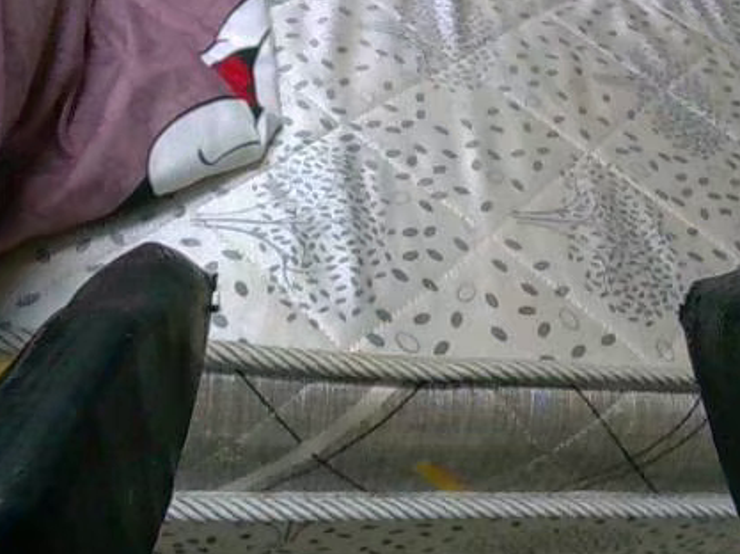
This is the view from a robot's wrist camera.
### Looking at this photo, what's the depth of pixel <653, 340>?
33.8cm

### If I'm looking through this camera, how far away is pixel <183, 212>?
32.3cm

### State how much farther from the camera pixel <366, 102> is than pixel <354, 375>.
9.8cm

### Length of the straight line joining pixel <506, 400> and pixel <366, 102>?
17.9cm

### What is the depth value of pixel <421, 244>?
34.2cm

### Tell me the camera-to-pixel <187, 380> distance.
9.3cm

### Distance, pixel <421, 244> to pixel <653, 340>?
11.8cm

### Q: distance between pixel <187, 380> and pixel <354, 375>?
20.4cm

